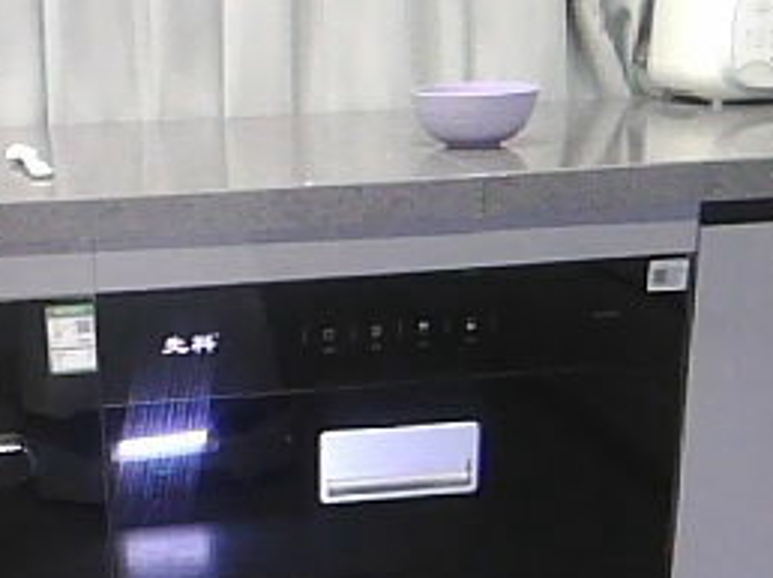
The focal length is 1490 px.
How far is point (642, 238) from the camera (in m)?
1.45
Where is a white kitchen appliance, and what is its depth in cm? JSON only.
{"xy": [750, 10], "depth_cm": 179.9}
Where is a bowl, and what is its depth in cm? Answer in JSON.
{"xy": [468, 115], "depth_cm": 152.5}
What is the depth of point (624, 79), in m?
2.03
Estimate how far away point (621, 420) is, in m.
1.51
